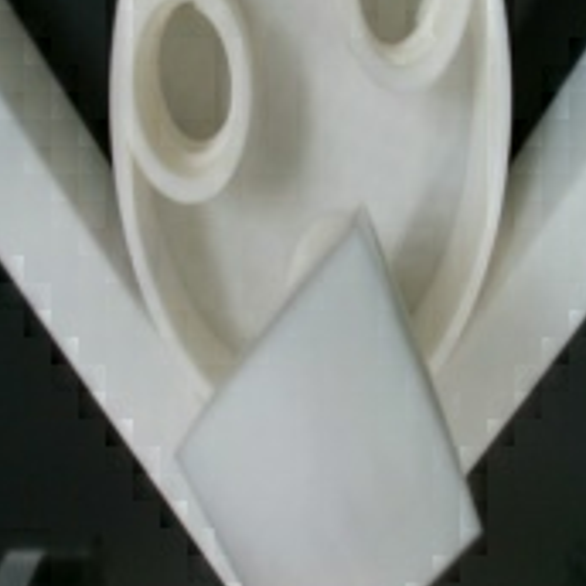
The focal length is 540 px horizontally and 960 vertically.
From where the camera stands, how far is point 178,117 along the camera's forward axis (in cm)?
16.2

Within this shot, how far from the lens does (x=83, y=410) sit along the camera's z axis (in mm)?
186

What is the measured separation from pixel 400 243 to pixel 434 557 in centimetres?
8.6

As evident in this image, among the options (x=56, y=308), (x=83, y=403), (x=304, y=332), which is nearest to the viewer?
(x=304, y=332)

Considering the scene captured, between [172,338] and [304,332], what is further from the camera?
[172,338]

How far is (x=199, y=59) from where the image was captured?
0.158m

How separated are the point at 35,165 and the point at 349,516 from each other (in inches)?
3.91

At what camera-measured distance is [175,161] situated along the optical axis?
14.7 cm

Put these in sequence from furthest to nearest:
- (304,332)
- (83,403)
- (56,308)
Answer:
(83,403) > (56,308) > (304,332)

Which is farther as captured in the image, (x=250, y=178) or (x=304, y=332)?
(x=250, y=178)

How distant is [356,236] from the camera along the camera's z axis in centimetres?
7.9

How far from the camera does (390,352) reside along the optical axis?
0.082 metres

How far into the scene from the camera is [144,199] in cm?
15.1

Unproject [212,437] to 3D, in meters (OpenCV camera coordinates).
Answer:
(-0.013, 0.013, 0.084)

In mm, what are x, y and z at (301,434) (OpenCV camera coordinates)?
(1, 13, 85)

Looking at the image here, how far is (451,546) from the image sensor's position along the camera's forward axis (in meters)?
0.088

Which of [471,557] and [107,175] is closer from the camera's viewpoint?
[107,175]

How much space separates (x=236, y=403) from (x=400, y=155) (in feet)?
0.309

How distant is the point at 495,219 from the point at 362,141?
0.040m

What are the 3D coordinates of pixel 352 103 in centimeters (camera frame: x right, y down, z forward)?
(1.8, -3.1, 15.9)

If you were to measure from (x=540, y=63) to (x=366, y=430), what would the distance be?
11.5 centimetres

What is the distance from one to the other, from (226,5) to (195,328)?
0.055 metres

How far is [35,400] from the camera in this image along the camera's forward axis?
18.5 cm
